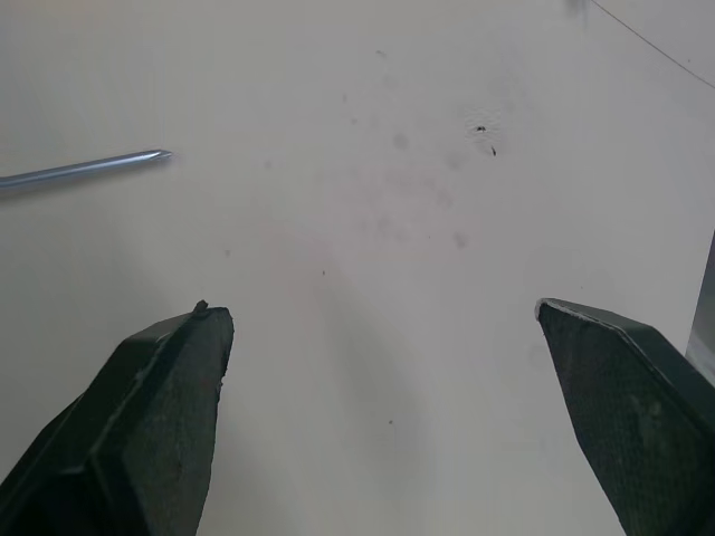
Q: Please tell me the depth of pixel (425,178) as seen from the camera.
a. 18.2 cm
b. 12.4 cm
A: a
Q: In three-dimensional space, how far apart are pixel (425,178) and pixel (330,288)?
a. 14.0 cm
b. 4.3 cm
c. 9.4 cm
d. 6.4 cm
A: d
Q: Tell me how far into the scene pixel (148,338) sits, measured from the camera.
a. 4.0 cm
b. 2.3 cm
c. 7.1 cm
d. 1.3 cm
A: c
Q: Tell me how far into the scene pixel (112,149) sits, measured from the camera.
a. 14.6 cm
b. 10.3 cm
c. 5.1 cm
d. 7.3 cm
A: a
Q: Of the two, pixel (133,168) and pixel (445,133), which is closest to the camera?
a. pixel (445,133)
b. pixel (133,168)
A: b
